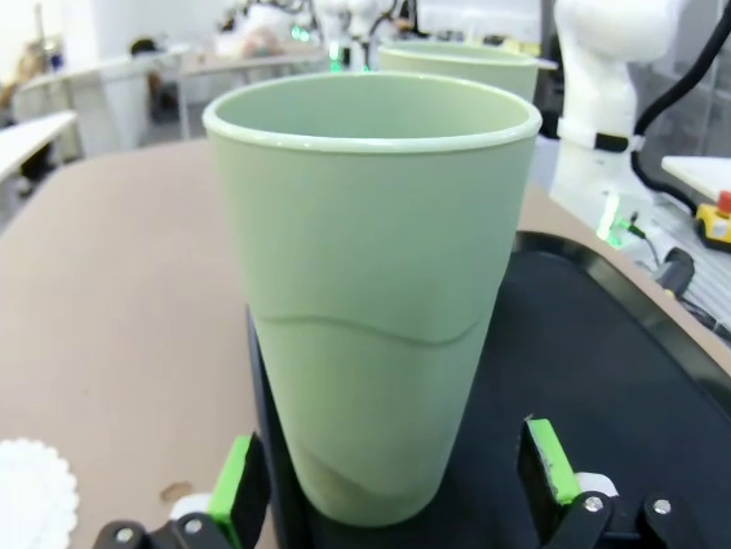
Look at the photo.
The distance from the camera to the laid coaster at [3, 509] comes out to 16cm.
In camera coordinates, point [725, 164] has a depth of 88cm.
In the real scene, point [398, 450] and the laid coaster at [3, 509] are separated by 20cm, point to point.
The depth at point [447, 476] is 20cm.
